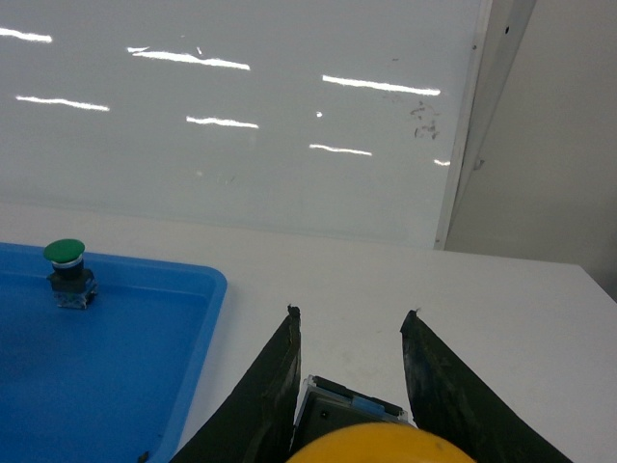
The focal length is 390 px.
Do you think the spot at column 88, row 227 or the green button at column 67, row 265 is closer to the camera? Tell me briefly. That's the green button at column 67, row 265.
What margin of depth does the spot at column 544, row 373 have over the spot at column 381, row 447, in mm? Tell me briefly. 409 millimetres behind.
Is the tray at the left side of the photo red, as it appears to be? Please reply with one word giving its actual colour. Blue
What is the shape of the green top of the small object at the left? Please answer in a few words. Round and slightly domed.
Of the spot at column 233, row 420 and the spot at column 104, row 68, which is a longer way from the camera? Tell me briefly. The spot at column 104, row 68, I'd say.
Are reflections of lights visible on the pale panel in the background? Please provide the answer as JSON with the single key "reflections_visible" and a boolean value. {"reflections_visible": true}
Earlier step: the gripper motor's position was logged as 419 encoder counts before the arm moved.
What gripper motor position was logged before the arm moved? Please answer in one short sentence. The logged gripper motor position was 419 encoder counts.
